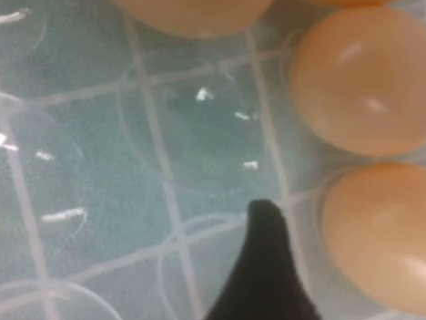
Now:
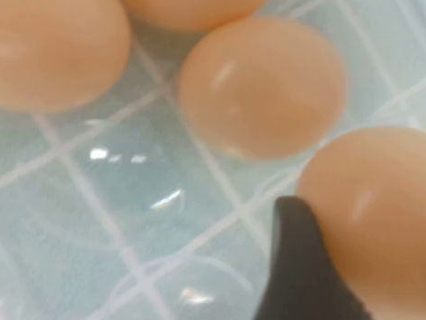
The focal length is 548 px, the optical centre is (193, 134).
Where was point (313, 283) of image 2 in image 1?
on the gripper
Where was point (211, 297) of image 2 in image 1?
hidden
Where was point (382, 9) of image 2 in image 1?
out of view
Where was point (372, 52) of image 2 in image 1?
out of view
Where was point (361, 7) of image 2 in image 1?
out of view
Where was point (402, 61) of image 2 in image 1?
out of view
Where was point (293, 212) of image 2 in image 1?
on the gripper
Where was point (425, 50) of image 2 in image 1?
out of view
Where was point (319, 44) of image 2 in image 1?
out of view
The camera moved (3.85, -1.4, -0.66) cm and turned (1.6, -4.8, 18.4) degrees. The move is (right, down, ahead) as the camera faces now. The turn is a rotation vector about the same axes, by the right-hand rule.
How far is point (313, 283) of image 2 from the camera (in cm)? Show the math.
Match in image 1: it moves with the camera, so can't triangulate
Estimated depth: about 7.9 cm
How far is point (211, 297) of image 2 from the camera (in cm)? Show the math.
Match in image 1: hidden, so can't triangulate
Estimated depth: about 17.8 cm
